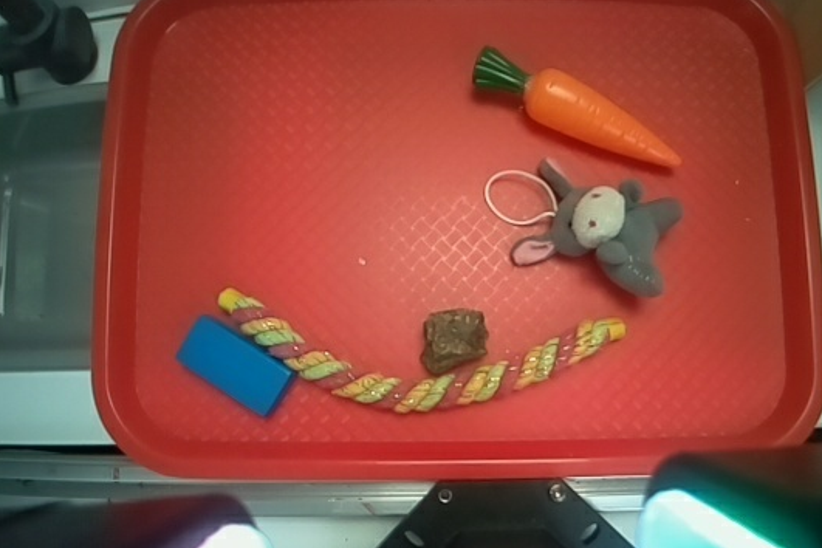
length the blue block @ (x=236, y=367) please
A rough figure will do.
6 centimetres

The rock @ (x=454, y=342) — how wide is it in reality? A rough figure will do.
3 centimetres

Report the depth value at the red tray @ (x=301, y=123). A rough figure will do.
29 centimetres

What gripper opening do I need for the blue block @ (x=236, y=367)? A rough figure will do.
3 centimetres

how far apart the red tray @ (x=301, y=123) and the toy carrot @ (x=585, y=110)
A rough figure will do.
16 centimetres

